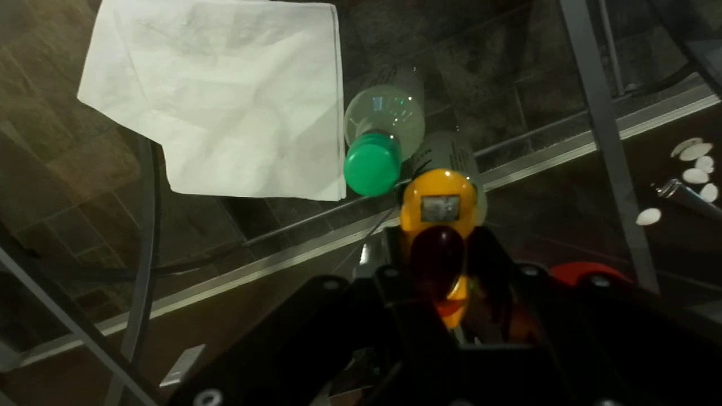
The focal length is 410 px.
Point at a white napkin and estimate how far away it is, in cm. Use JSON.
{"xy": [211, 74], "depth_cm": 32.7}
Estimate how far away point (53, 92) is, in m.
1.20
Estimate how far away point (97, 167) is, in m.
1.30
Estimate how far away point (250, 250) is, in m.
1.33
